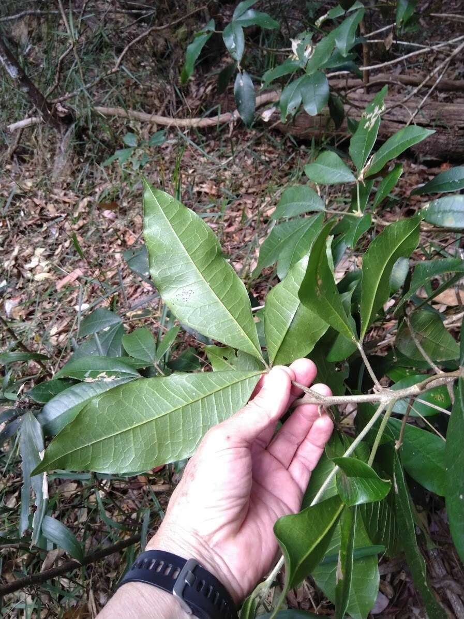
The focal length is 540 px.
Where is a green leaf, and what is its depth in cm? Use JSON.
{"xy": [149, 422], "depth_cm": 31.6}
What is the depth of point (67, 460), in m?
0.31
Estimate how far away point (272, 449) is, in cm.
43.3
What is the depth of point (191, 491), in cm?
37.3
